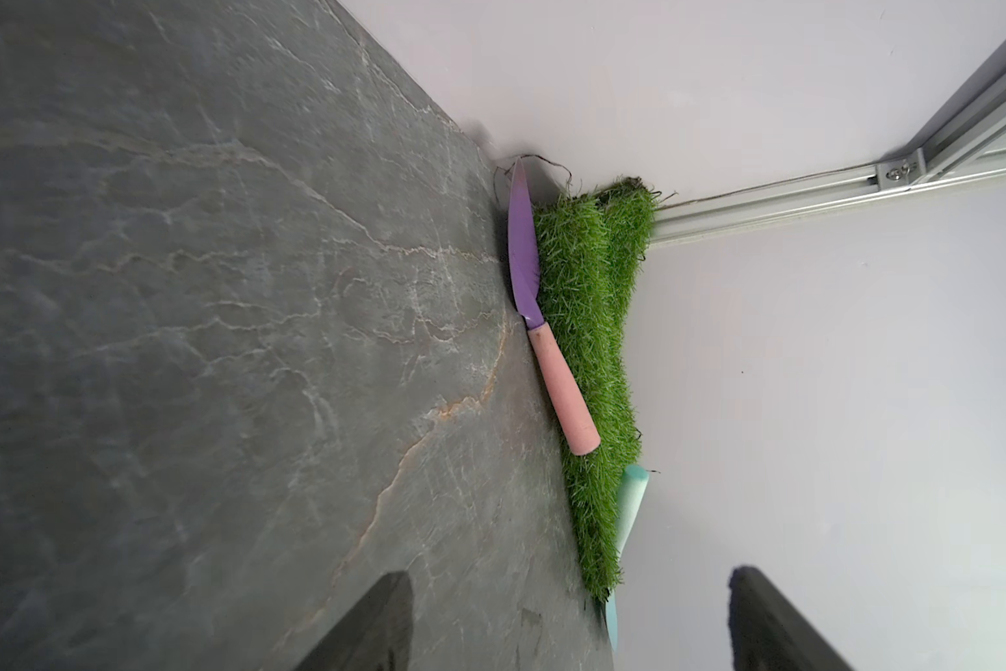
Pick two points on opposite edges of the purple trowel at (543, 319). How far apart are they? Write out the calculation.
Actual span ≈ 18.8 cm
Edges: (509, 198), (581, 454)
Apparent span = sqrt((581 - 509)^2 + (454 - 198)^2) = 266 px
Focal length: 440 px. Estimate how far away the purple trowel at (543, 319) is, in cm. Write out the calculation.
Depth = focal length * actual span / apparent span = 440 * 18.8 / 266 = 31.1 cm
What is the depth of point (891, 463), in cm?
49.5
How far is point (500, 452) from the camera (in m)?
0.265
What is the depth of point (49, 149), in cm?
8.2
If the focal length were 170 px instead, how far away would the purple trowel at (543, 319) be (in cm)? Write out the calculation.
Depth = focal length * actual span / apparent span = 170 * 18.8 / 266 = 12.0 cm
